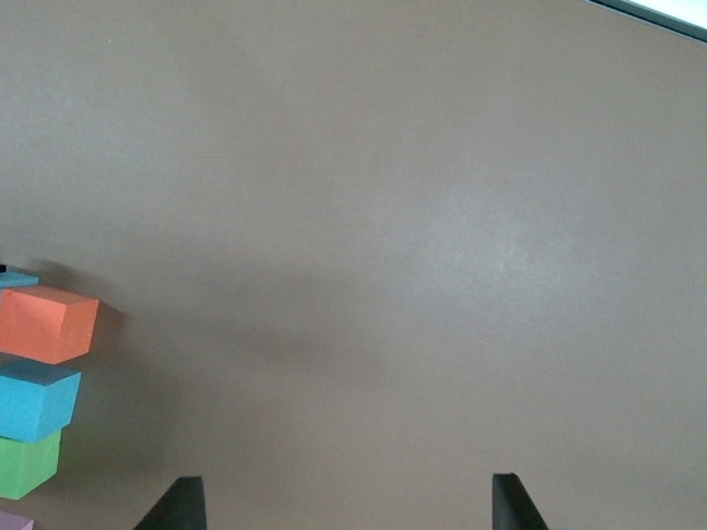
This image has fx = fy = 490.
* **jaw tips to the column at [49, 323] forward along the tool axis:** 29 centimeters
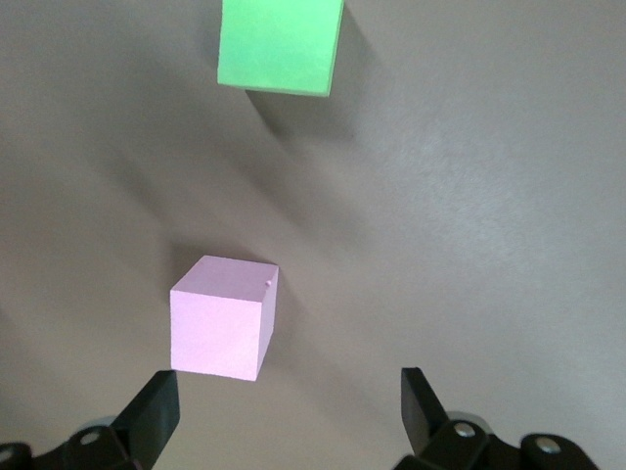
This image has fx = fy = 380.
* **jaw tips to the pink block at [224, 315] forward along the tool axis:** 8 centimeters
